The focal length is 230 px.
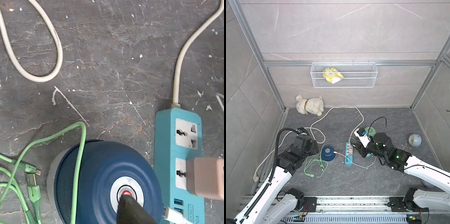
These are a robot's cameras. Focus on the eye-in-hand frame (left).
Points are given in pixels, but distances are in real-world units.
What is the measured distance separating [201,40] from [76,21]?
9.13 inches

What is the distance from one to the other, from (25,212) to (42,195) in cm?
2.6

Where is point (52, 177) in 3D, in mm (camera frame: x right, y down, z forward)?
(-68, 69, 255)

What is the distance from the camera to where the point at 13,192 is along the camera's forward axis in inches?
10.09

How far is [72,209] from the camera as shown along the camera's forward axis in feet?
0.603

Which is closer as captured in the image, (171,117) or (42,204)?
(42,204)

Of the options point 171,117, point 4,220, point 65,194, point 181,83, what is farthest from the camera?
point 181,83

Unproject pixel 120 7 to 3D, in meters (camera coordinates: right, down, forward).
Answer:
(0.014, -0.164, 0.386)

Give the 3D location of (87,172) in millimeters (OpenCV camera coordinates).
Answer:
(-21, 45, 190)

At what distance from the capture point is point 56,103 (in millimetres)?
301

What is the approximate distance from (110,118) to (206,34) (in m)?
0.250

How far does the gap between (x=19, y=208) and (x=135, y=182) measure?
0.143 m

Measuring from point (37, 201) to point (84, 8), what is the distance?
27.1 centimetres

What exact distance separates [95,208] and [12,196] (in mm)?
124

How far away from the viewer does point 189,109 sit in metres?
0.408

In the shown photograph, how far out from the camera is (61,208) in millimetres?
213

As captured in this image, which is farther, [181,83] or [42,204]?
[181,83]

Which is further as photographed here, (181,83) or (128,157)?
(181,83)

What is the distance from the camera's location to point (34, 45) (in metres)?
0.299

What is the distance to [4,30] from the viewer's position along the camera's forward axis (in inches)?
10.67

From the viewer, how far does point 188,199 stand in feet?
1.094

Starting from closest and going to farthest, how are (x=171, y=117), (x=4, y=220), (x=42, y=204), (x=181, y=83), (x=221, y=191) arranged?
(x=4, y=220)
(x=42, y=204)
(x=221, y=191)
(x=171, y=117)
(x=181, y=83)

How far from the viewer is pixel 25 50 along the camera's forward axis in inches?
11.49
